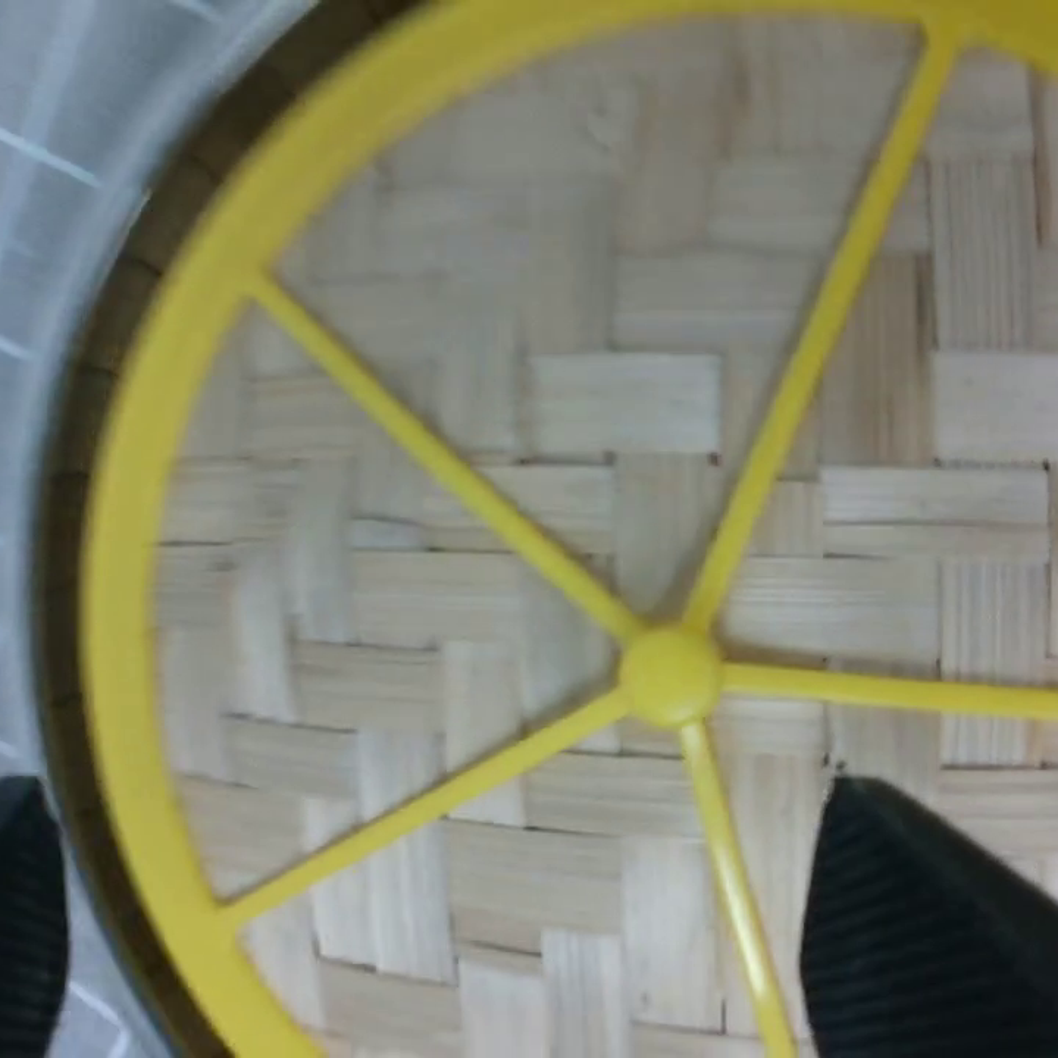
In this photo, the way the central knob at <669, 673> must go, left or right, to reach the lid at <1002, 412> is right.
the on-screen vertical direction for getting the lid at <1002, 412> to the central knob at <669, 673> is down
